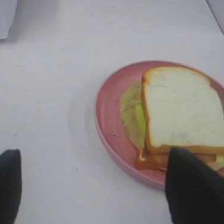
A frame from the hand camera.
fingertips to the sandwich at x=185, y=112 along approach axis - 9.6 inches
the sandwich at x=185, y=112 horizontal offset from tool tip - 4.7 inches right
